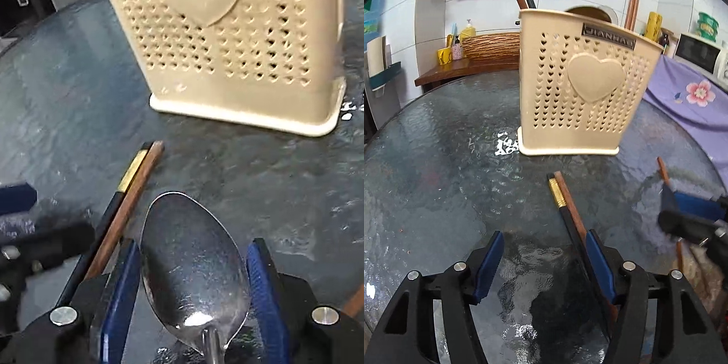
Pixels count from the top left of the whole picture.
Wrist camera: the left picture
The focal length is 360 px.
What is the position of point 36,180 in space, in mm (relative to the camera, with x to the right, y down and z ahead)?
(-104, 0, 242)

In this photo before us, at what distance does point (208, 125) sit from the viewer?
0.233 meters

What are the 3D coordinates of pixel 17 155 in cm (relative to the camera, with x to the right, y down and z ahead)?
(-13.4, -1.9, 26.8)

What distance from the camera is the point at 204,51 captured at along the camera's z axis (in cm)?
19.6

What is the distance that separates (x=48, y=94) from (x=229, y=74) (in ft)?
0.648

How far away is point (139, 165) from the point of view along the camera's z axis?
8.43 inches

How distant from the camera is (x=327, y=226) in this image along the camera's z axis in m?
0.164

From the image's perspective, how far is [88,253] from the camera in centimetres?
18.4

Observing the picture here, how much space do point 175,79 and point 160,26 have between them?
0.132 ft

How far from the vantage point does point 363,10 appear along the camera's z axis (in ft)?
0.953

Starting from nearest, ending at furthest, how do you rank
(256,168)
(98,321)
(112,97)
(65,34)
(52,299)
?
(98,321) < (52,299) < (256,168) < (112,97) < (65,34)

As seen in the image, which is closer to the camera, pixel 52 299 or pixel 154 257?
pixel 154 257

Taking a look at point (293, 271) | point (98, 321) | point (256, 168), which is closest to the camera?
point (98, 321)

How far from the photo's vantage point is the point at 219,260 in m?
0.119

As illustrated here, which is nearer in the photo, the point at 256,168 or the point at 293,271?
the point at 293,271

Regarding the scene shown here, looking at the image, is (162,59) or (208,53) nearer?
(208,53)

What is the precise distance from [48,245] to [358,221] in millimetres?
145

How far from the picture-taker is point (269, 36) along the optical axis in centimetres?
16.7

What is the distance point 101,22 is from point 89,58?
9.8cm

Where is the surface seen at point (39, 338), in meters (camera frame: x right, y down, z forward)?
(-0.032, 0.035, 0.070)

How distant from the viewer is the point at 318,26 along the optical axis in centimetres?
14.9

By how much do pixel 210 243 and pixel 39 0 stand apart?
936 millimetres

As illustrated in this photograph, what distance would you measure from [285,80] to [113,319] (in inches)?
6.06
